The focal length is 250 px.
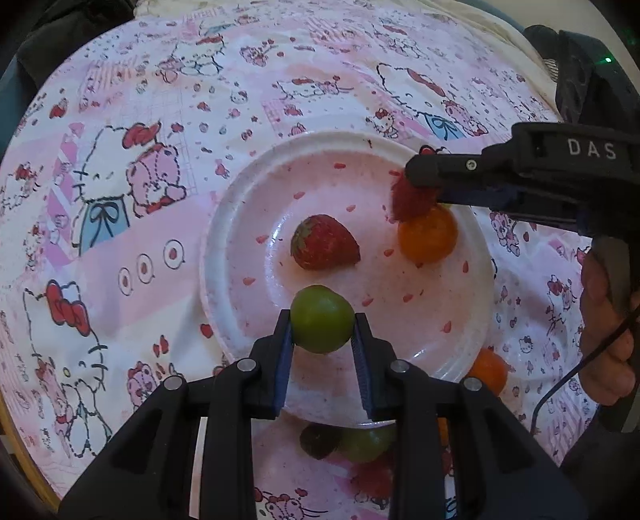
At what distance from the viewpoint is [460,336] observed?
0.15 metres

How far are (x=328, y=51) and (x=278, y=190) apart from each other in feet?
0.78

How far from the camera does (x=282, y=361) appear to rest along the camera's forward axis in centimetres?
8.0

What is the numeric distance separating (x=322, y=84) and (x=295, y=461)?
32.1 cm

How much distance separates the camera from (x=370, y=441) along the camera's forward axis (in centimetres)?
10.7

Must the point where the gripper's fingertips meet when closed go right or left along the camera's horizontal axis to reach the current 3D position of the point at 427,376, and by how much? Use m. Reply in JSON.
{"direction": "right", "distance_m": 0.034}

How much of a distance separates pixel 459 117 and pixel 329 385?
0.30 meters

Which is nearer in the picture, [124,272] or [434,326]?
[124,272]

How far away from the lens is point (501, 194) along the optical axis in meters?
0.11

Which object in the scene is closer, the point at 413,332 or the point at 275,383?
the point at 275,383

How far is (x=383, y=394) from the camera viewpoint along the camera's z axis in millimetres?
66

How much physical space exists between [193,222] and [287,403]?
0.12 meters

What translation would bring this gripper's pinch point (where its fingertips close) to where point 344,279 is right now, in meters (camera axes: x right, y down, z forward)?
(0.015, -0.020, 0.031)

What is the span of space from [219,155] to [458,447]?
0.674 ft

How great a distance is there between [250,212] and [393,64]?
11.04 inches

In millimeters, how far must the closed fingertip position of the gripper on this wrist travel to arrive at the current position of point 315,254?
37

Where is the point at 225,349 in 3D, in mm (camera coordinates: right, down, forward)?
(-48, 46, 110)

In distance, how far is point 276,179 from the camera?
0.16 metres

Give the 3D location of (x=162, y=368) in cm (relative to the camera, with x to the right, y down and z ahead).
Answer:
(-9.6, 6.7, 11.5)

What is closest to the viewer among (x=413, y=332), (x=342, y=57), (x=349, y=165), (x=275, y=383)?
(x=275, y=383)

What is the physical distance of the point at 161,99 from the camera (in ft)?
0.55

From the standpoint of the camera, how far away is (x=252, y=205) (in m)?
0.15

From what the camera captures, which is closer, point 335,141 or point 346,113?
point 335,141

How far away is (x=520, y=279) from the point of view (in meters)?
0.17

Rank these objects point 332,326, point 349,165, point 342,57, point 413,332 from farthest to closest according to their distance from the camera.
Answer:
point 342,57, point 349,165, point 413,332, point 332,326

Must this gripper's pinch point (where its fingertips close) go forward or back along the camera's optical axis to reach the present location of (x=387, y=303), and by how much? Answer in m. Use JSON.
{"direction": "forward", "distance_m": 0.031}

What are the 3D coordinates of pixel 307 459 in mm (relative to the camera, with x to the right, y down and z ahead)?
(-8, 124, 113)
